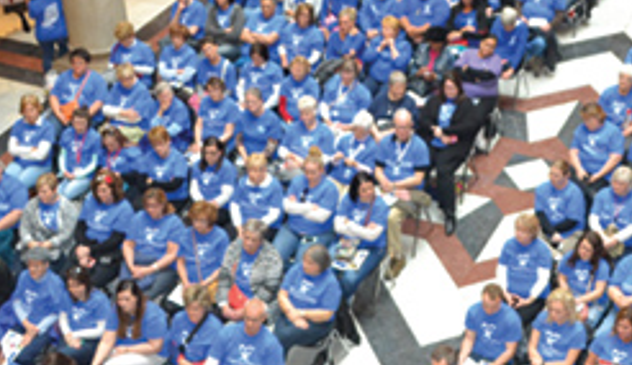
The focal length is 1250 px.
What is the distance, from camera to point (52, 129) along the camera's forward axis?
38.5 feet

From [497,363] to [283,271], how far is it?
204cm

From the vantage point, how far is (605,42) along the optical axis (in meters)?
14.6

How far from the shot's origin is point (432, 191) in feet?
37.8

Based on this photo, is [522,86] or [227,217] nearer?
[227,217]

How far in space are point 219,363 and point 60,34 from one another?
21.0 feet

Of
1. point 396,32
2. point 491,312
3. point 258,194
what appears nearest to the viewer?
point 491,312

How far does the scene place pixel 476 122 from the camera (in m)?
11.4

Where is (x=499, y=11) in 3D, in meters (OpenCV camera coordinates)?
(2.02, -1.88, 13.66)

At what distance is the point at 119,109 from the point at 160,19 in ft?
14.2

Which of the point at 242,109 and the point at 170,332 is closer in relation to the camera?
the point at 170,332

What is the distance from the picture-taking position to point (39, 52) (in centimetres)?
1540

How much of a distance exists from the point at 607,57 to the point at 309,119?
15.6 feet

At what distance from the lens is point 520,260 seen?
9463 mm

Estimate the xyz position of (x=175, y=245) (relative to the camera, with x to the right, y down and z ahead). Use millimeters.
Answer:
(-1097, 500, 10136)

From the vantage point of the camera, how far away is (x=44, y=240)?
10.6m

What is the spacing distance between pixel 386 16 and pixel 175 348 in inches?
192

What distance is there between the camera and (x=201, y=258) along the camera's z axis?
10015 mm

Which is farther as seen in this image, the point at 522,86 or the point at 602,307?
the point at 522,86

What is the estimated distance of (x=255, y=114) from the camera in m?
11.5

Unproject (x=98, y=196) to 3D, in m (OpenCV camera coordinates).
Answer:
(-1.76, 0.12, 10.52)

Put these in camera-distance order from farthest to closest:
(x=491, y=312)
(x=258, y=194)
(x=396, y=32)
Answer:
(x=396, y=32), (x=258, y=194), (x=491, y=312)

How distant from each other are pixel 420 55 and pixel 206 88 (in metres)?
2.54
